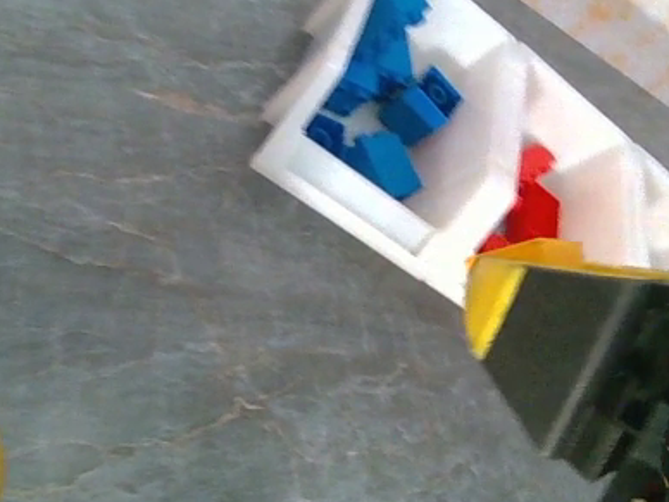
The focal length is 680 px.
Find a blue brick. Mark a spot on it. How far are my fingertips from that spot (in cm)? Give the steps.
Where the fingertips would meet: at (327, 439), depth ≈ 9.4 cm
Blue brick: at (380, 159), depth ≈ 39.6 cm
Forward = object depth − fingertip depth = 39.6 − 9.4 = 30.2 cm
Right of the fingertips ≈ 3.4 cm
Down from the fingertips ≈ -5.1 cm
Straight-line distance = √(forward² + right² + down²) = √(30.2² + 3.4² + (-5.1)²) = 30.8 cm
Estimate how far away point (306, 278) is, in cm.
37.1
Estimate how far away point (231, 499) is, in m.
0.29
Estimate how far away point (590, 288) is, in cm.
19.7
